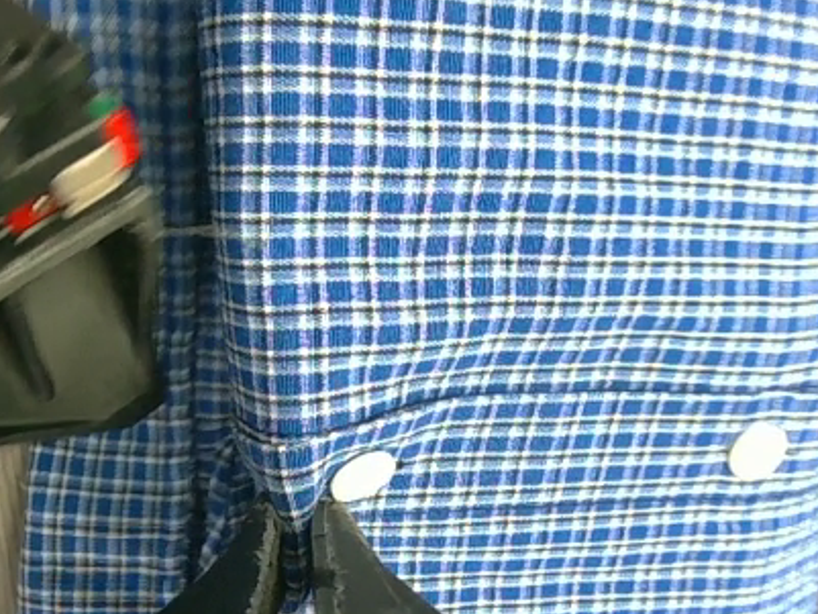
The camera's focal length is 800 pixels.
### Is the gripper to the left or right of the white button seen at (364, 472) in the image?
left

### In the photo, is the blue checked shirt seen at (564, 229) further right or further left than the white button seen at (364, 472)?
right

### Picture-wise, does getting the white button seen at (364, 472) to the blue checked shirt seen at (564, 229) require moving it down or up?
up

### Does a 2.2 centimetres forward stroke of the gripper carry the fingertips past the blue checked shirt seen at (564, 229)? (Y/N)
N

